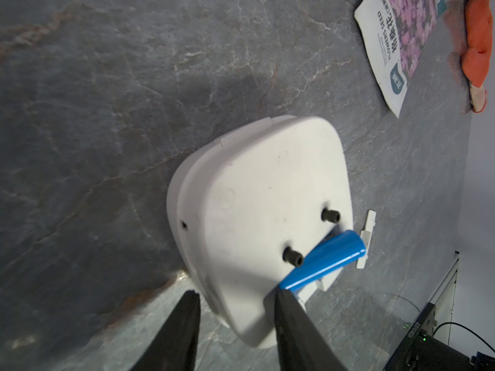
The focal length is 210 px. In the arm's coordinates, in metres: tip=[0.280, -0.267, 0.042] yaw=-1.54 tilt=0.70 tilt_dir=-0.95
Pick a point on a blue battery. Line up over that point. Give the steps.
Blue battery: pixel (320, 260)
Going straight down, the gripper lands at: (234, 300)
Gap right in the image ≈ 0.037 m
Gap up in the image ≈ 0.016 m
Image right, in the arm's axes = (cos(yaw), sin(yaw)) = (cos(-1.54), sin(-1.54)) = (0.031, -1.000)
Image up, in the arm's axes = (-sin(yaw), cos(yaw)) = (1.000, 0.031)
Move = gap right × image right + gap up × image up = 0.037 × (0.031, -1.000) + 0.016 × (1.000, 0.031) = (0.017, -0.037) m
Target = tip + move = (0.280, -0.267) + (0.017, -0.037) = (0.297, -0.304) m
Length of the move = √(0.017² + (-0.037)²) = 0.041 m
Lined up before the move (within 0.02 m)? 0.041 ≥ 0.02, so no
